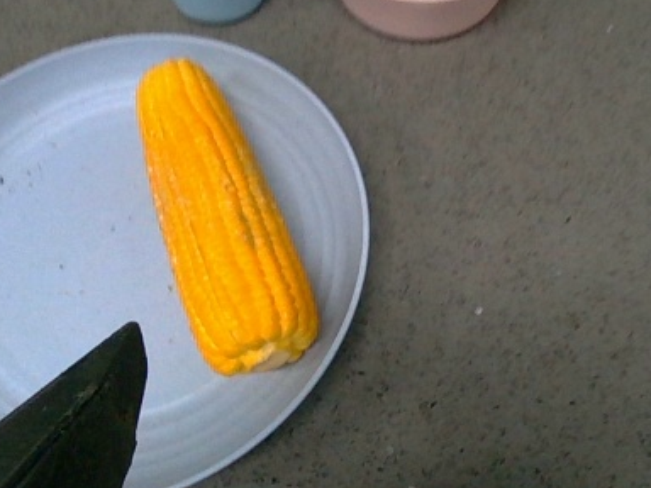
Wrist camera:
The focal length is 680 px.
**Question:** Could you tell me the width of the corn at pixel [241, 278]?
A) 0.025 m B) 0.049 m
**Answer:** B)

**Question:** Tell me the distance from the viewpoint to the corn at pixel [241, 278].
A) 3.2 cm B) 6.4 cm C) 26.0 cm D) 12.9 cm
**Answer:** C)

